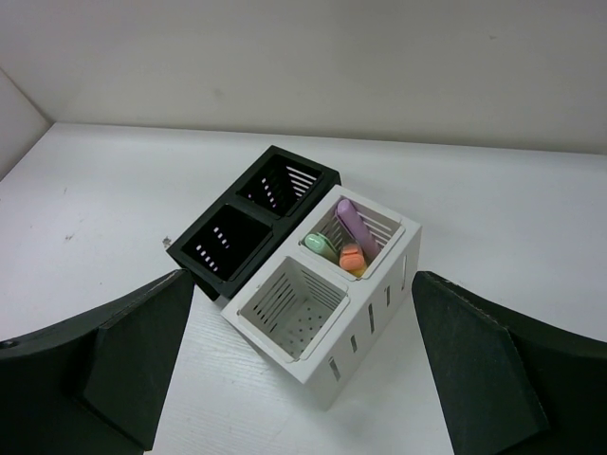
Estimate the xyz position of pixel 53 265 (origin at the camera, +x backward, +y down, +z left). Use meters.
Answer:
(-0.609, 0.066, 0.406)

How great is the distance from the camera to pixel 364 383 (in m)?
0.41

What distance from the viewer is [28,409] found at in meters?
0.06

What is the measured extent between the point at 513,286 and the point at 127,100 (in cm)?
74.1

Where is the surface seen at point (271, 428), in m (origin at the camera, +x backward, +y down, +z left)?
(-0.399, 0.219, 0.031)

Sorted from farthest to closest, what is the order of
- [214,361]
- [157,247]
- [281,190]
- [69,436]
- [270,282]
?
[157,247]
[281,190]
[214,361]
[270,282]
[69,436]

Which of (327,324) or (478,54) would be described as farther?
(478,54)

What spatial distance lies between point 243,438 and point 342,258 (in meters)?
0.23

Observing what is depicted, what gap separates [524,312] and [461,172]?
22.1cm

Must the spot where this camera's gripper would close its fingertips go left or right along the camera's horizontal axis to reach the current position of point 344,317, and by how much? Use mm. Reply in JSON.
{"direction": "right", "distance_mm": 39}

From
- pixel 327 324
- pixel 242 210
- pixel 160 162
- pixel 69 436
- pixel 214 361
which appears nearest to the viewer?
pixel 69 436

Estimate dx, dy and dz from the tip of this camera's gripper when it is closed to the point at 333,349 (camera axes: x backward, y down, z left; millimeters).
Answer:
(-170, 85, -28)

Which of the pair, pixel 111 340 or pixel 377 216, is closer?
pixel 111 340

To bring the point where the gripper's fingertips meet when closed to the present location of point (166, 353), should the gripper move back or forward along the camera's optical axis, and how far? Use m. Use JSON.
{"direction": "back", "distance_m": 0.026}

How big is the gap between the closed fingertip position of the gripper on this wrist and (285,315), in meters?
0.29

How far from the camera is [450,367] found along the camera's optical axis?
0.11 m

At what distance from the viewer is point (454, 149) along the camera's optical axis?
57.9cm

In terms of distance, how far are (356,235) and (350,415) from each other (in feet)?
0.62

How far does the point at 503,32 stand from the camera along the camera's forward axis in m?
0.44

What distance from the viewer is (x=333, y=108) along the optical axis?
60.6cm

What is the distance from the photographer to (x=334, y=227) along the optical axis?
40.9cm

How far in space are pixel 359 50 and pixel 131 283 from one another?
46.9 cm

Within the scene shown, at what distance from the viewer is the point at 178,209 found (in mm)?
627

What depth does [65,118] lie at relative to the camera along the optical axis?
2.795ft

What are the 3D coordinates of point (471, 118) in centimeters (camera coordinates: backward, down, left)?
(-54.4, -15.7, -25.2)

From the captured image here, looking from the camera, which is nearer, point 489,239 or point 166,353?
point 166,353

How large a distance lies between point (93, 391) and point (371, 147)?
0.58 meters
